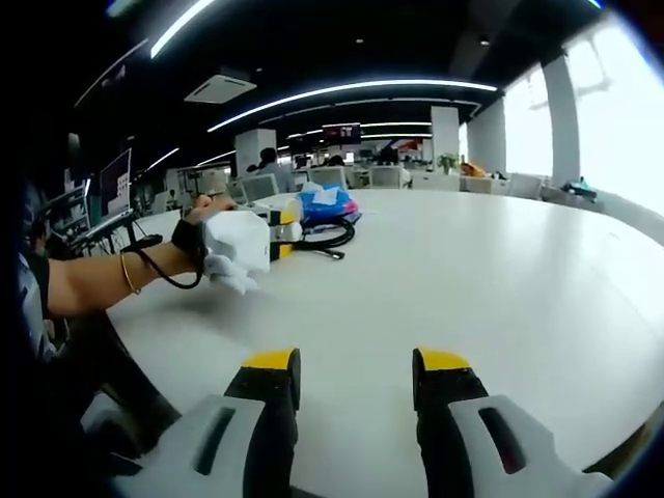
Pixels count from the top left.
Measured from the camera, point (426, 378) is 0.08m away.
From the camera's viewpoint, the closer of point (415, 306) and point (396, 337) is point (396, 337).
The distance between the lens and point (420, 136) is 4.99m.
